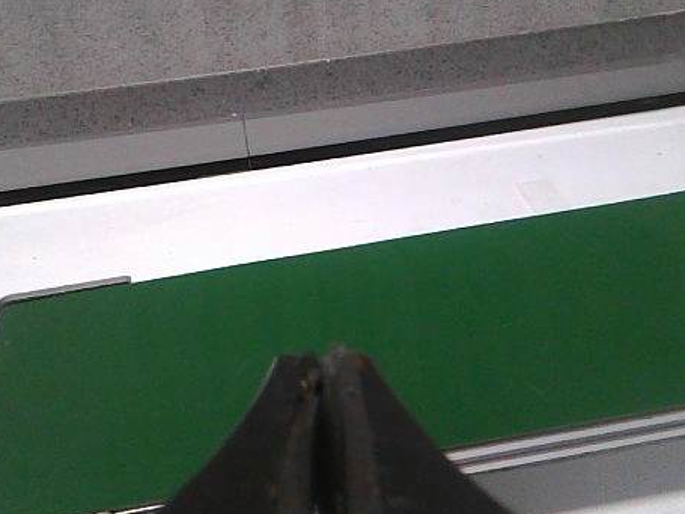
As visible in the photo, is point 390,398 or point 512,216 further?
point 512,216

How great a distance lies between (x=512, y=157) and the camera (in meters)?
0.63

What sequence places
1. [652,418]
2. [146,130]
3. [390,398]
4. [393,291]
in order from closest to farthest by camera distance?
[390,398], [652,418], [393,291], [146,130]

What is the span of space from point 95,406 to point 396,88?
14.23 inches

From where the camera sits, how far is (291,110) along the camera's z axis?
0.61 meters

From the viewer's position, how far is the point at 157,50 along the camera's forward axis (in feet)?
2.00

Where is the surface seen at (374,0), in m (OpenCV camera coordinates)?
(0.028, -0.230, 0.658)

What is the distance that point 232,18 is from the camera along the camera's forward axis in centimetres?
64.7

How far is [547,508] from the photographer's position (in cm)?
39.0

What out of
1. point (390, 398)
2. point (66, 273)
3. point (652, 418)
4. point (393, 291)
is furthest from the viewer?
point (66, 273)

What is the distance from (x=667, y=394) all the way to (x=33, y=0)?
0.65 m

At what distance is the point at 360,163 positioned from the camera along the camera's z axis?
638mm

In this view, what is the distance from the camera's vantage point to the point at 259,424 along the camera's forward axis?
0.306ft

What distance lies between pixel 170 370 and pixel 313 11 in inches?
15.27

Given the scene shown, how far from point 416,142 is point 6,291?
0.36 m

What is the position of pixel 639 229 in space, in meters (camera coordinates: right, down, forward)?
(0.176, -0.016, 0.446)

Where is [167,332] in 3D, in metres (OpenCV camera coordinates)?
(-0.096, 0.041, 0.405)

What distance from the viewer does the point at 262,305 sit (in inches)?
16.43

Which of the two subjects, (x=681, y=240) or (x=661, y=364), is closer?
(x=661, y=364)

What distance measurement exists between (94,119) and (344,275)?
278 millimetres

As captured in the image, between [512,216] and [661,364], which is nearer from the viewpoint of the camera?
[661,364]

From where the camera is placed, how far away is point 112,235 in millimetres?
583

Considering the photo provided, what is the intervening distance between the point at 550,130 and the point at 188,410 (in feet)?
1.42
